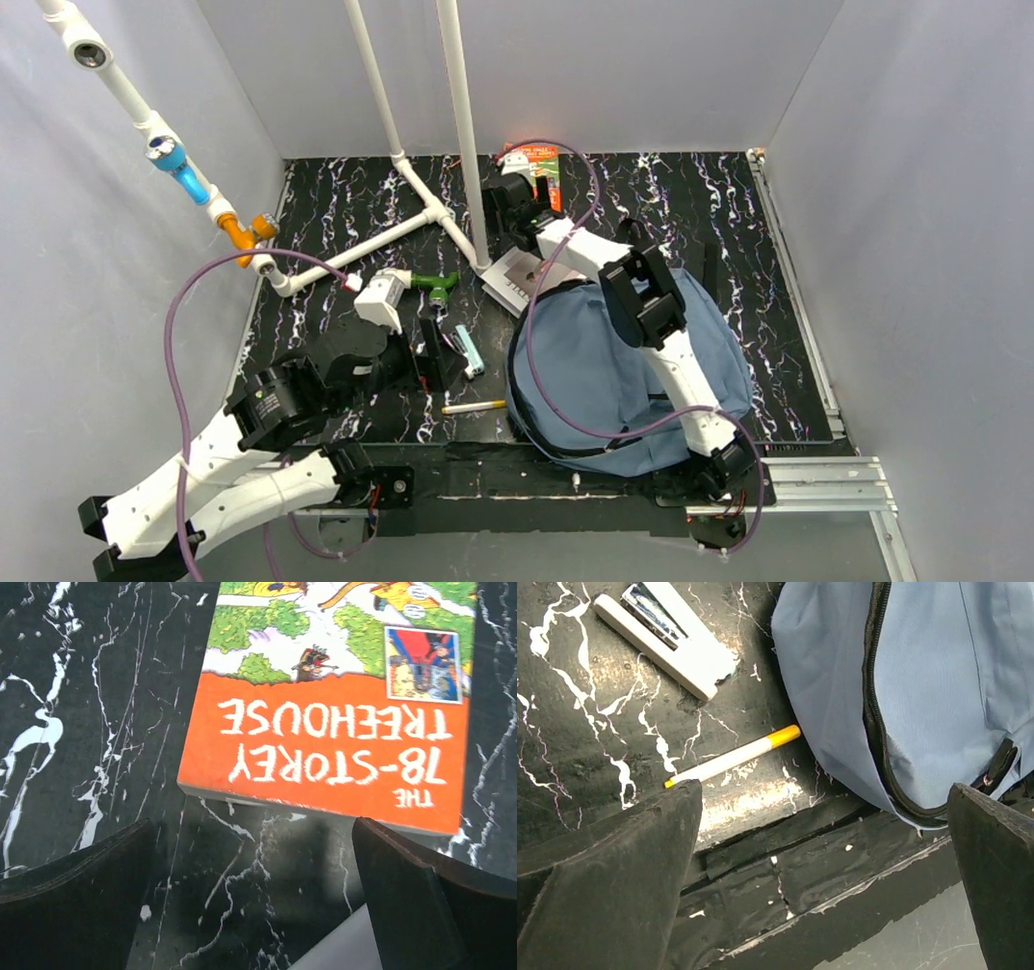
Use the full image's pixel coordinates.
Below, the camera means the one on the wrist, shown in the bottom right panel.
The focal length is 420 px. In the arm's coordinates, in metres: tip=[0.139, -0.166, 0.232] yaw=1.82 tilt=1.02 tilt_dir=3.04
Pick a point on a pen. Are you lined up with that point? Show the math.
Pen: pixel (732, 756)
Going straight down, the gripper lands at: (696, 776)
Error right in the picture ≈ 0.028 m
Error up in the picture ≈ 0.017 m
Picture right, in the arm's axes = (cos(yaw), sin(yaw)) = (cos(1.82), sin(1.82)) = (-0.247, 0.969)
Picture up, in the arm's axes = (-sin(yaw), cos(yaw)) = (-0.969, -0.247)
Move = error right × picture right + error up × picture up = 0.028 × (-0.247, 0.969) + 0.017 × (-0.969, -0.247) = (-0.023, 0.023) m
New position = tip + move = (0.139, -0.166) + (-0.023, 0.023) = (0.116, -0.143) m
Length of the move = √((-0.023)² + 0.023²) = 0.033 m
Lined up (within 0.02 m)? 0.033 ≥ 0.02, so no
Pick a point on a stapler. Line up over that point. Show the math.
Stapler: pixel (664, 627)
Going straight down, the gripper lands at: (696, 776)
Error right in the picture ≈ -0.030 m
Error up in the picture ≈ 0.112 m
Picture right, in the arm's axes = (cos(yaw), sin(yaw)) = (cos(1.82), sin(1.82)) = (-0.247, 0.969)
Picture up, in the arm's axes = (-sin(yaw), cos(yaw)) = (-0.969, -0.247)
Move = error right × picture right + error up × picture up = -0.030 × (-0.247, 0.969) + 0.112 × (-0.969, -0.247) = (-0.101, -0.057) m
New position = tip + move = (0.139, -0.166) + (-0.101, -0.057) = (0.038, -0.223) m
Length of the move = √((-0.101)² + (-0.057)²) = 0.116 m
Lined up already (within 0.02 m)? 0.116 ≥ 0.02, so no
